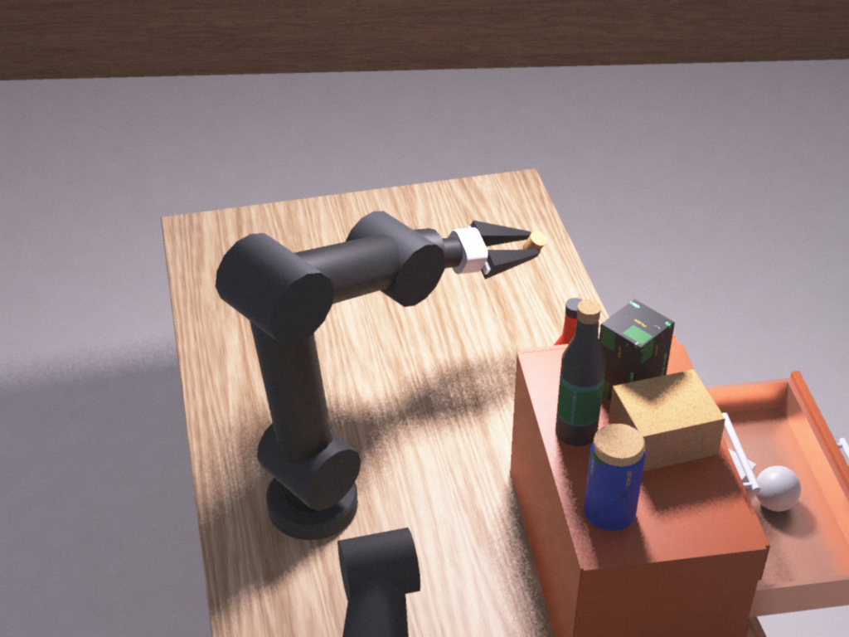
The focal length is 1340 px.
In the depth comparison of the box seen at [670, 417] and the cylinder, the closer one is the box.
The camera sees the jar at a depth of 1.7 m.
